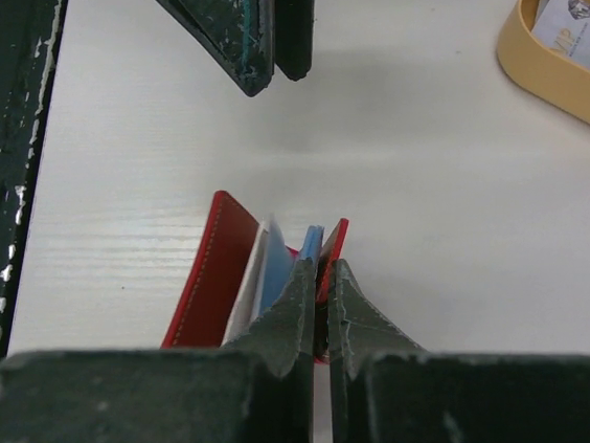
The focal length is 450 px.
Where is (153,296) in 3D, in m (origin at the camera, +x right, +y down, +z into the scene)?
(-0.078, 0.042, 0.256)

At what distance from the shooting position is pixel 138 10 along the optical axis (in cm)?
32.7

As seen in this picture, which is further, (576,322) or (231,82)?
(231,82)

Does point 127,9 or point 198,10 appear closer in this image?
point 198,10

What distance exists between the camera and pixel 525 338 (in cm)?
25.4

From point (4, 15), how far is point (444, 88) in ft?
1.00

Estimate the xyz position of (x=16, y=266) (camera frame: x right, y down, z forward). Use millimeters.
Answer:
(-153, 25, 260)

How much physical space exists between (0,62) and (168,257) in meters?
0.18

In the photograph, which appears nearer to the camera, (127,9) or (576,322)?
(576,322)

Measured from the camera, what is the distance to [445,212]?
0.921ft

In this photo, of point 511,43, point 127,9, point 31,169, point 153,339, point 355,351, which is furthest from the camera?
point 127,9

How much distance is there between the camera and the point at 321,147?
0.965 ft

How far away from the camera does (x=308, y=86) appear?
12.22 inches

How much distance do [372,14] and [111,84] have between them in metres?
0.19

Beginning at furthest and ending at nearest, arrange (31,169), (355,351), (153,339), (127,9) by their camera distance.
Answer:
1. (127,9)
2. (31,169)
3. (153,339)
4. (355,351)

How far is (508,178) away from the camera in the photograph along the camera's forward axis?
29.1cm

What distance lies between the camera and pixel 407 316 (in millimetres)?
257

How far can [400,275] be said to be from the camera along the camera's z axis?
26.5 centimetres

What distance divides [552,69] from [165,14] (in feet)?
0.89

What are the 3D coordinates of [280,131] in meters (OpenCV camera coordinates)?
(-0.009, -0.059, 0.297)

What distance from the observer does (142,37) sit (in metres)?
0.32

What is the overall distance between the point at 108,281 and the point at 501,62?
30.0 cm

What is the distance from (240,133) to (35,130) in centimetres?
12.5
